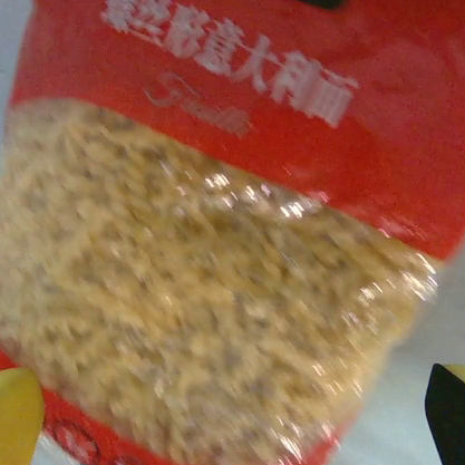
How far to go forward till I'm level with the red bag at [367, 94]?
approximately 5.0 cm
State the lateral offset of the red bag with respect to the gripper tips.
right by 3.5 cm
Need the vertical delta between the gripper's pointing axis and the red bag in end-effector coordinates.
up by 5.3 cm
